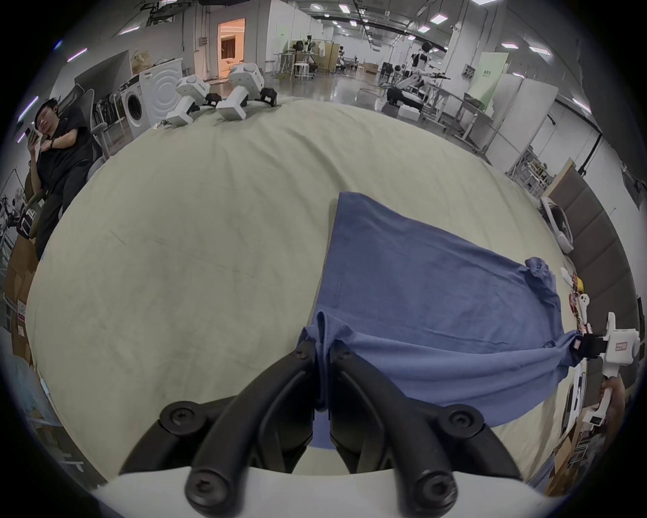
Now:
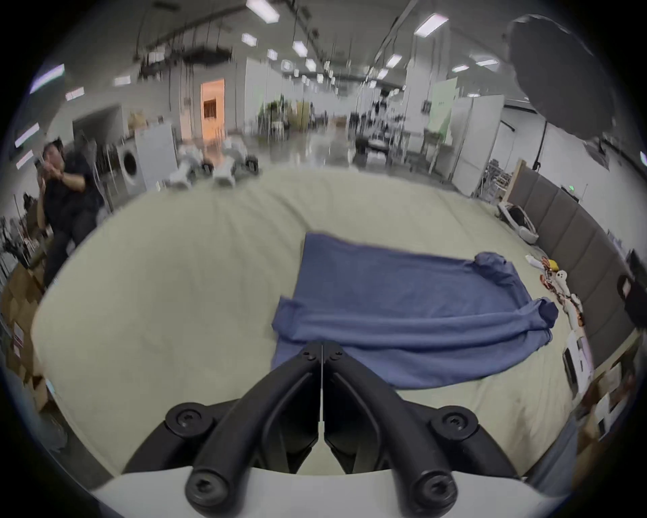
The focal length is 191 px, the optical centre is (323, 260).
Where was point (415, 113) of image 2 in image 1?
[455, 75]
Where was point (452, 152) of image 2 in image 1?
[490, 125]
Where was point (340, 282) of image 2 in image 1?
[388, 284]
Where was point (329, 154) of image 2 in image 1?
[354, 100]
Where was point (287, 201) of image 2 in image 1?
[313, 143]
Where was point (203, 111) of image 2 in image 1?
[220, 50]
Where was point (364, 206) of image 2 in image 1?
[412, 165]
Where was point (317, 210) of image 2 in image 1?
[354, 160]
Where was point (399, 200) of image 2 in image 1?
[450, 166]
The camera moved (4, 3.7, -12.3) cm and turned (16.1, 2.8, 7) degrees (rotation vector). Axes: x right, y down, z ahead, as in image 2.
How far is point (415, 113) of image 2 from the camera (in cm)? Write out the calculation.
Match in image 1: (455, 75)
Lens distortion: too large to triangulate
Depth ~ 396.8 cm
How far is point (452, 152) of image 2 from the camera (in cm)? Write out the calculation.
Match in image 1: (490, 125)
Lens distortion: too large to triangulate
Depth ~ 272.5 cm
